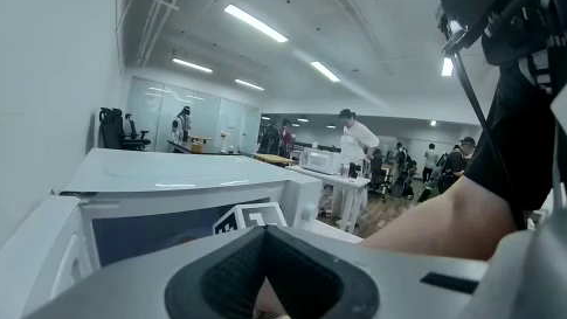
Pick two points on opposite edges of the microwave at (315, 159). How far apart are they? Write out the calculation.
Physical size ≈ 45.8 cm
Edge pixels: (301, 157), (340, 164)
Apparent size = √((340 - 301)² + (164 - 157)²) = 40 px
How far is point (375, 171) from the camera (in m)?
3.480
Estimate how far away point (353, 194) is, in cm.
155.0
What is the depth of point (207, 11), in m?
3.232
